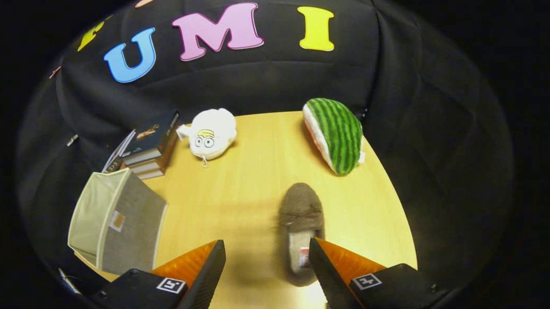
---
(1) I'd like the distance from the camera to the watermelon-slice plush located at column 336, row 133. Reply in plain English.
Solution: Somewhere near 40.6 cm.
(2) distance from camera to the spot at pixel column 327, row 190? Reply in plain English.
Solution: 40.3 cm.
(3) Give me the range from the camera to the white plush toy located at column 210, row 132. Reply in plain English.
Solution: About 48.1 cm from the camera.
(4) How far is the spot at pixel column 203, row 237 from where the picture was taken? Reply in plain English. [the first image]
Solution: Estimated at 32.6 cm.
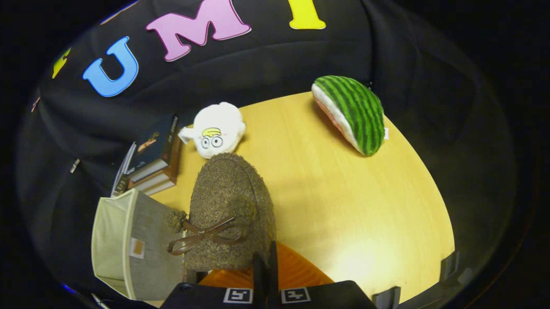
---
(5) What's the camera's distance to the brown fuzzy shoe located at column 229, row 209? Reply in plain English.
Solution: Maybe 12.0 cm.
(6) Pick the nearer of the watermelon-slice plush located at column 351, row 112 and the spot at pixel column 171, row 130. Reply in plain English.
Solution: That would be the watermelon-slice plush located at column 351, row 112.
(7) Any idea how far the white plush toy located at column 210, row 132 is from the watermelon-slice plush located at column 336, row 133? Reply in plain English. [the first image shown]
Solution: 34.8 cm or so.
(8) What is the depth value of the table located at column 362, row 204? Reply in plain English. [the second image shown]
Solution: Its depth is about 30.4 cm.
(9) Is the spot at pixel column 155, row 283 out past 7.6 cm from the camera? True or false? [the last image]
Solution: True.
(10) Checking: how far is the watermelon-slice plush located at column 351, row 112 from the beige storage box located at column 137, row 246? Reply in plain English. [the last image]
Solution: Straight line: 52.7 cm.
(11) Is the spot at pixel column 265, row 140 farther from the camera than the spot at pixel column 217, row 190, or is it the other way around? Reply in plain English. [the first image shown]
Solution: Farther: the spot at pixel column 265, row 140
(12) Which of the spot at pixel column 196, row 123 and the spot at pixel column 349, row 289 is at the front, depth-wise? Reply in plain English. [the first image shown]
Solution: Should be the spot at pixel column 349, row 289.
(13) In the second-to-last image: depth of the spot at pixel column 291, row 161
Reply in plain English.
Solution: 49.0 cm, roughly.
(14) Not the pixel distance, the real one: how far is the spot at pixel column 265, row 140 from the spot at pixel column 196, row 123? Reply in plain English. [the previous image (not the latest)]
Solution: ~23.9 cm
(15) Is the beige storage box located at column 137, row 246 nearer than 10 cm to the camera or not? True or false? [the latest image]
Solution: False.
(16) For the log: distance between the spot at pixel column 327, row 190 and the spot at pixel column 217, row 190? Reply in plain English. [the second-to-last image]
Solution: Estimated: 28.8 cm.
